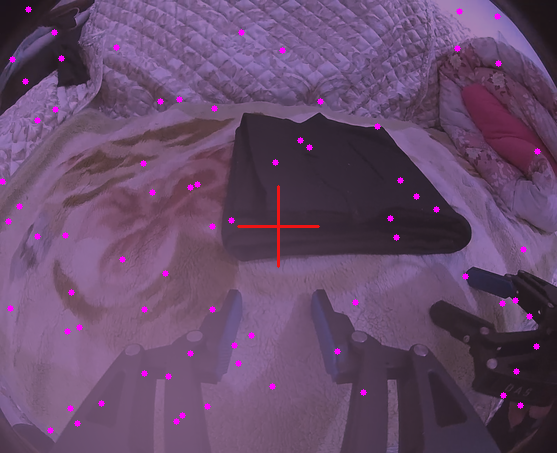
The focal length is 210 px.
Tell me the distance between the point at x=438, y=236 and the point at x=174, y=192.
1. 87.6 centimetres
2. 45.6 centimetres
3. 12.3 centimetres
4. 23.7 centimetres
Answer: 4.
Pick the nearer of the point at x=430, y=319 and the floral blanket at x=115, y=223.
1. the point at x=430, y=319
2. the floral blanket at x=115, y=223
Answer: 1.
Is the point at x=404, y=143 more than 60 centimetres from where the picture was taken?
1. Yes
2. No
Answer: 2.
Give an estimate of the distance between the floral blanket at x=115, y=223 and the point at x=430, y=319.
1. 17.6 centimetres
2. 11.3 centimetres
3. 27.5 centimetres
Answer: 3.
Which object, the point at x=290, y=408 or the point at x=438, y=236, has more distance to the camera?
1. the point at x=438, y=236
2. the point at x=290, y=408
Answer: 1.
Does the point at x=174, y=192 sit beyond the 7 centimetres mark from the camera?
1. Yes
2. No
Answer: 1.
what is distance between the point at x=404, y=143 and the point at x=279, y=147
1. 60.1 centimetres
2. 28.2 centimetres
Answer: 2.
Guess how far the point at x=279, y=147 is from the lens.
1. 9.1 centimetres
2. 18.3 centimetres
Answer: 2.
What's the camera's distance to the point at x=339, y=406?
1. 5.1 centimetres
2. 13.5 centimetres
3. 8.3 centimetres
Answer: 3.
